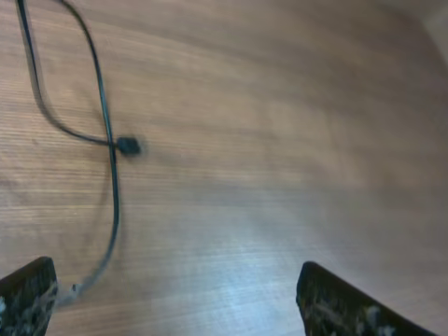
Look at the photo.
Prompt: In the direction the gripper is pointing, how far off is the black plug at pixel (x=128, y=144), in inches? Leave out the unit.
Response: 6.0

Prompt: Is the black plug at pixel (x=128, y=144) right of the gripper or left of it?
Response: left

